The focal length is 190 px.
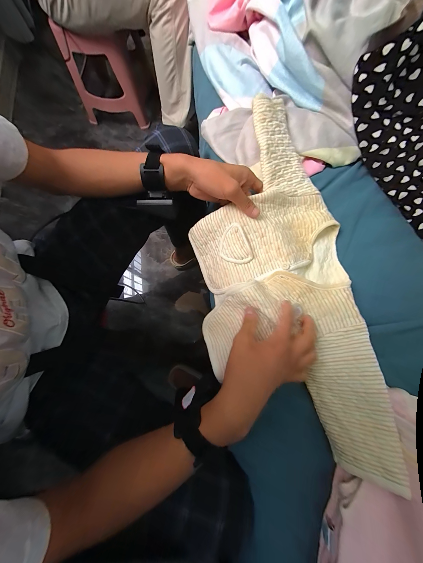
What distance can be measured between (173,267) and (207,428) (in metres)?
0.713

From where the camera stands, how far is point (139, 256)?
0.844m

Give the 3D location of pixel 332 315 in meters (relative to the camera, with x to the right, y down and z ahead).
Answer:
(0.190, 0.053, 0.301)

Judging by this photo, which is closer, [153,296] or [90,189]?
[90,189]

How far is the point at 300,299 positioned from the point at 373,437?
188mm

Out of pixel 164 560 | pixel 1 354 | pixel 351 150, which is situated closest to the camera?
pixel 1 354

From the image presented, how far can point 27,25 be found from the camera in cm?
99.4

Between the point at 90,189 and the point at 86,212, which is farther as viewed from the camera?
the point at 86,212

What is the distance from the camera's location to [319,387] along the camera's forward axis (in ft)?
0.931

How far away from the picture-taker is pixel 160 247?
0.868 m

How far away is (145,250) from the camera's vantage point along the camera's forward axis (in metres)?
0.861

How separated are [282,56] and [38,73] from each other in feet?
5.072

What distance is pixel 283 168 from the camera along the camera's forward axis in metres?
0.332

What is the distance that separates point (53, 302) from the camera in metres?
0.354

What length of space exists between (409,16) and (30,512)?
0.751m

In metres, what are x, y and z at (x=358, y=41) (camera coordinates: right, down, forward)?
(0.243, -0.395, 0.316)

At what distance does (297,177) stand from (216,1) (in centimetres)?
47.1

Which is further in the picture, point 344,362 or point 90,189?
point 90,189

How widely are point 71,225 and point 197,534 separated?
961mm

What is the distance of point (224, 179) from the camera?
10.98 inches

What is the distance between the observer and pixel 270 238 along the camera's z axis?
1.044 ft

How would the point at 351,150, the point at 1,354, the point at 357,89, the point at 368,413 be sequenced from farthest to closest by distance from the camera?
1. the point at 351,150
2. the point at 357,89
3. the point at 368,413
4. the point at 1,354

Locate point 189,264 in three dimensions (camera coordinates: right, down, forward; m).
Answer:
(-0.093, -0.072, 0.807)
